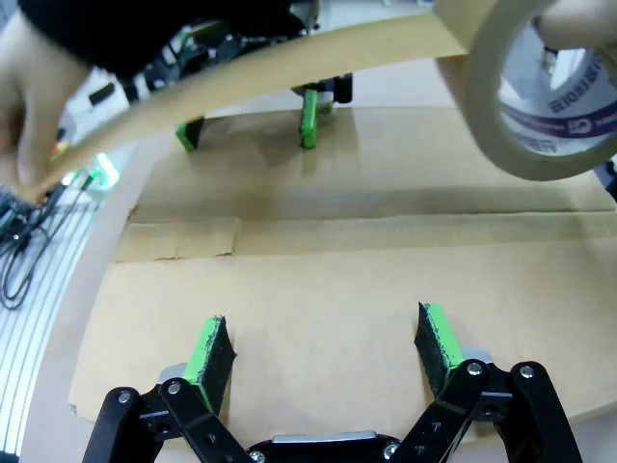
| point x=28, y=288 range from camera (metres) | 0.46 |
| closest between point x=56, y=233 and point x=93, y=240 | point x=93, y=240 |
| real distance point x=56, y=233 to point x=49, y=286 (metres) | 0.11 |
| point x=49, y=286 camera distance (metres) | 0.46 |
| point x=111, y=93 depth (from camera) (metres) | 0.49 |
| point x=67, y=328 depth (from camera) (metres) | 0.28 |
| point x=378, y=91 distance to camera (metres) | 0.51 |
